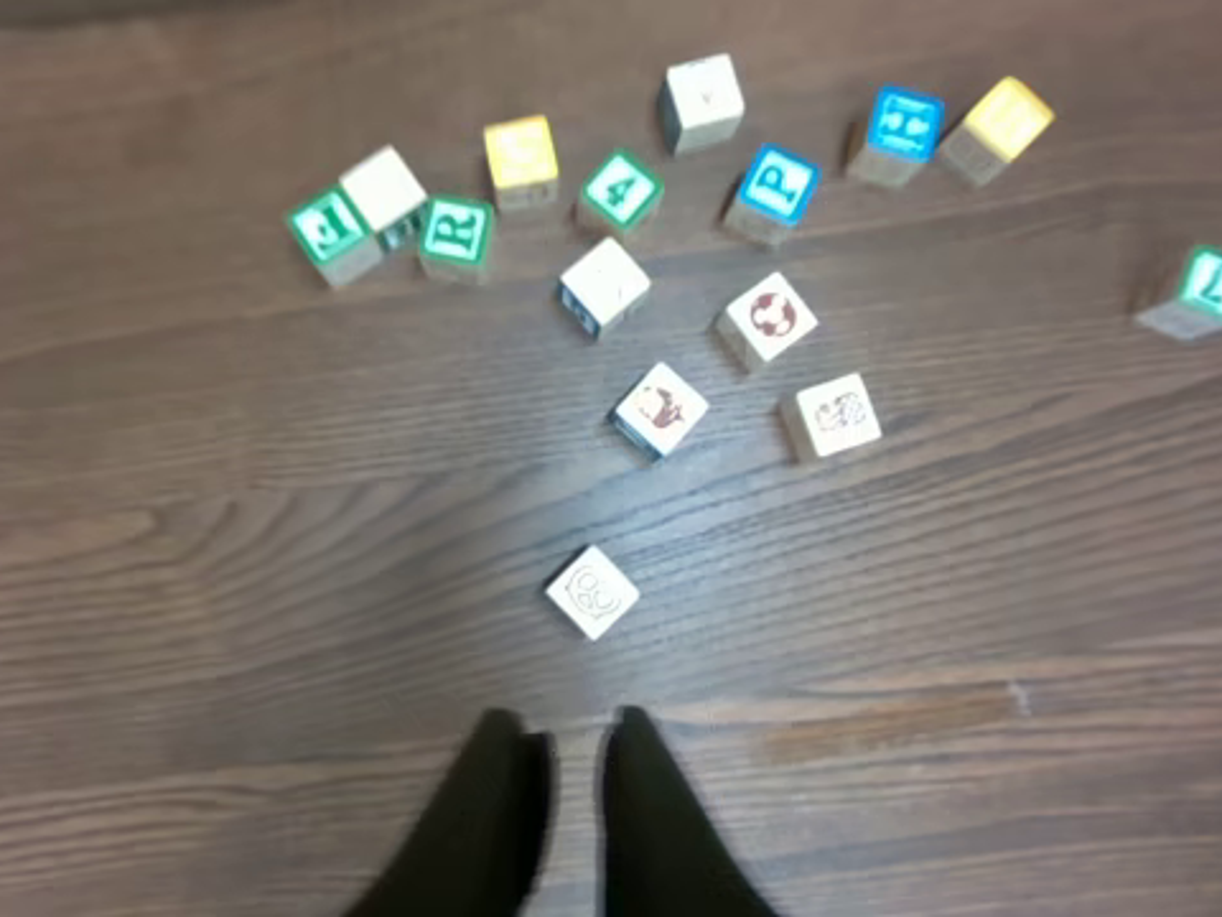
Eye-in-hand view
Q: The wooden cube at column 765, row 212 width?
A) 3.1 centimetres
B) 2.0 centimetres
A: A
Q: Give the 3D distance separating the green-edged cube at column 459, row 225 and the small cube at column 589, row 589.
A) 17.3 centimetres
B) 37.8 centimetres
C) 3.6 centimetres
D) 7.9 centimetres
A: A
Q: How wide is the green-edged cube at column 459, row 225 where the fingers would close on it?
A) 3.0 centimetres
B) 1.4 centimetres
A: A
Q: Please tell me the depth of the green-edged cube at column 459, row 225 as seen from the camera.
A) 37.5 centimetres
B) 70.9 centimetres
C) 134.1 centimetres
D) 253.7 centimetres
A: A
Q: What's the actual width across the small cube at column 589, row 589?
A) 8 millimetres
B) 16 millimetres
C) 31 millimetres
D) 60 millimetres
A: C
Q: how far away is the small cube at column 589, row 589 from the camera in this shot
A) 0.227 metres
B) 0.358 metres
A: B
